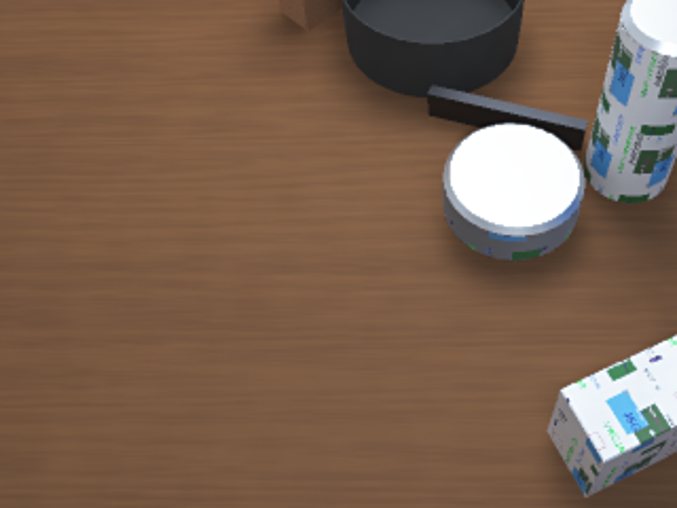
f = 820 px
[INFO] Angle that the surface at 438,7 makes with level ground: 0°
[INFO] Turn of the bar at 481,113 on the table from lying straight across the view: 21°
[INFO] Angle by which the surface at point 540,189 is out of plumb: 90°
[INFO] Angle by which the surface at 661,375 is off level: 0°
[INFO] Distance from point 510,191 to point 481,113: 8.4 centimeters
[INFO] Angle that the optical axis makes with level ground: 57°
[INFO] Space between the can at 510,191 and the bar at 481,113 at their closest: 1.6 centimeters
